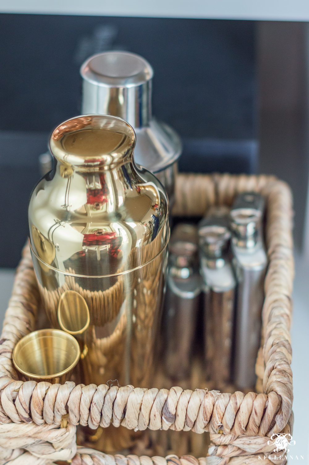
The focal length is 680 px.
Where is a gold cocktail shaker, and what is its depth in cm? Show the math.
Location: (101, 248)
Endpoints: (86, 116), (120, 384)
Span in pixels = sqrt((120 - 86)**2 + (384 - 116)**2) = 270 px
Physical span ~ 17.4 cm
Distance from the camera = focal length * physical span / span in pixels = 680 * 17.4 / 270 = 43.8 cm
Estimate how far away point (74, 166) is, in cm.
42.1
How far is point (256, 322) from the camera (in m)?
0.554
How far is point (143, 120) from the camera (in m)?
0.531
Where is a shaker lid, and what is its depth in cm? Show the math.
Location: (92, 141)
Endpoints: (49, 143), (134, 138)
Span in pixels = sqrt((134 - 49)**2 + (143 - 138)**2) = 85 px
Physical span ~ 5.4 cm
Distance from the camera = focal length * physical span / span in pixels = 680 * 5.4 / 85 = 43.2 cm
